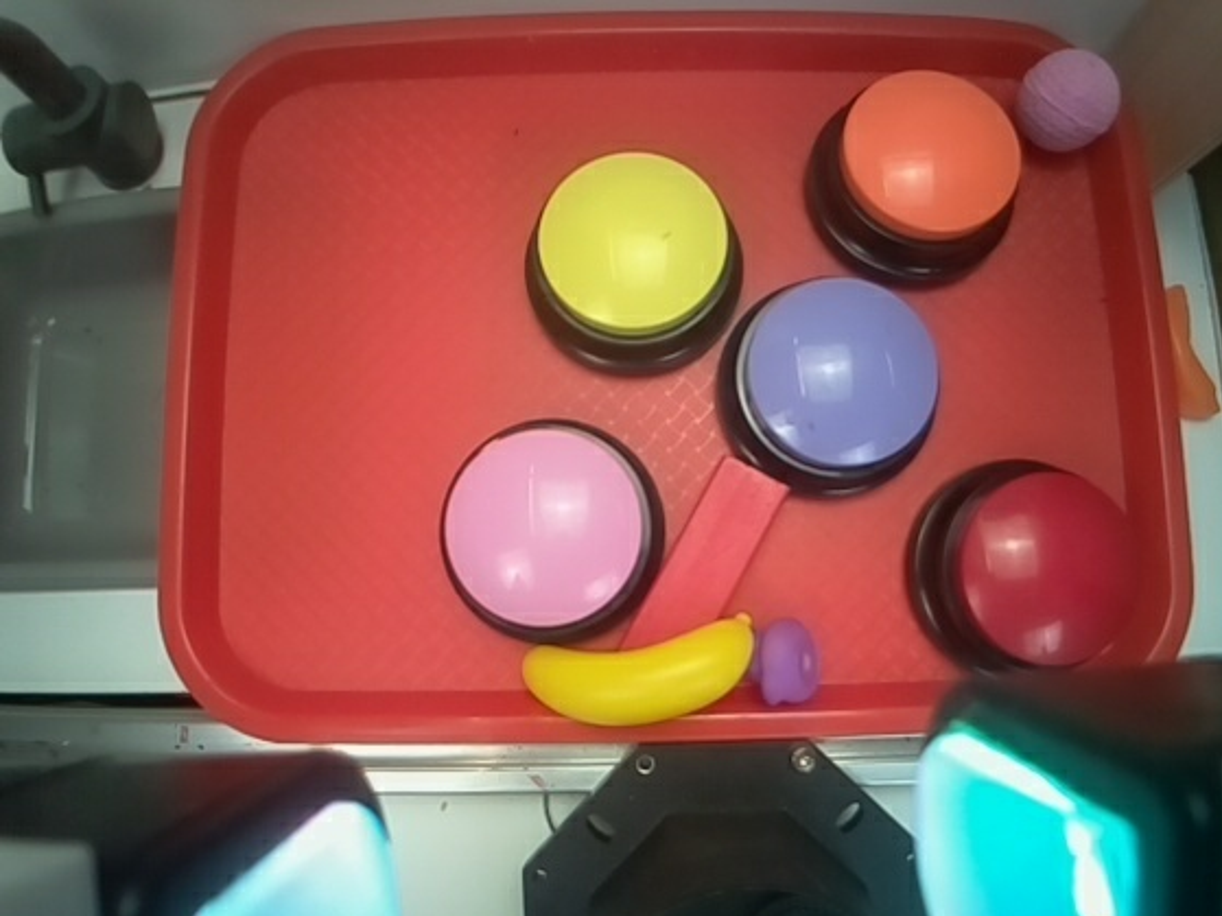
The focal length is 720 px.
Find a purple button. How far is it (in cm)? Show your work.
Location: (836, 374)
Opposite edges: (836, 278), (836, 486)
Apparent size = 486 − 278 = 208 px
Actual size ≈ 7.8 cm
Distance from the camera = focal length × actual size ÷ apparent size = 720 × 7.8 ÷ 208 = 27.0 cm
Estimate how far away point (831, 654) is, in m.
0.290
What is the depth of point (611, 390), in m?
0.296
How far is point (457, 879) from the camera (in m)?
0.282
